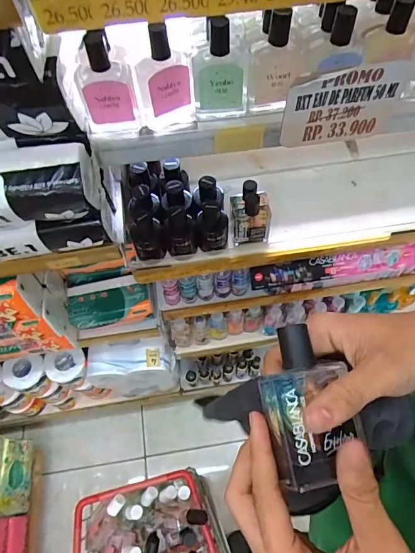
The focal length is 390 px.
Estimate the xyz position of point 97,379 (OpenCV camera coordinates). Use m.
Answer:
(-0.278, 0.259, 0.994)

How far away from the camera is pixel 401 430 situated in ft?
0.947

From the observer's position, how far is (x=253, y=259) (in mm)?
652

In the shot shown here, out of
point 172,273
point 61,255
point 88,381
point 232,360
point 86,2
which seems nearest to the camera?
point 86,2

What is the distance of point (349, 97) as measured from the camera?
0.427 metres

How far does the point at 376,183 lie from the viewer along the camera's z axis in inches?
28.51

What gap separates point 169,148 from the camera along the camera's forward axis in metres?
0.472

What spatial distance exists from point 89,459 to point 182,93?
1244 millimetres

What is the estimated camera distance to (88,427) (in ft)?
4.309

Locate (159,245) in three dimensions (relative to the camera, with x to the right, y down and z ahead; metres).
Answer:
(-0.076, -0.049, 0.625)

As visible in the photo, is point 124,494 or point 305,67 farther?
point 124,494

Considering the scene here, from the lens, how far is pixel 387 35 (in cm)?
41.6

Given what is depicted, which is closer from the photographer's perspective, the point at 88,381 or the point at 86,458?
the point at 88,381

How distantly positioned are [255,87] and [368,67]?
0.120 metres

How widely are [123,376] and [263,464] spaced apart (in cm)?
78.6

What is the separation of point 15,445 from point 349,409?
3.613ft

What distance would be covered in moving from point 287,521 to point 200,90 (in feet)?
1.360

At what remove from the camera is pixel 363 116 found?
45.4cm

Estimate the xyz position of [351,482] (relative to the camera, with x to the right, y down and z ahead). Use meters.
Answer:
(0.086, 0.124, 0.237)

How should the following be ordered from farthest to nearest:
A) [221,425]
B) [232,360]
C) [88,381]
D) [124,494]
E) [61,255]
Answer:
[221,425]
[232,360]
[88,381]
[124,494]
[61,255]

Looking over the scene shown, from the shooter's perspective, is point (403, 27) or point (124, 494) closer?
point (403, 27)

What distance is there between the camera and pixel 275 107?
473mm
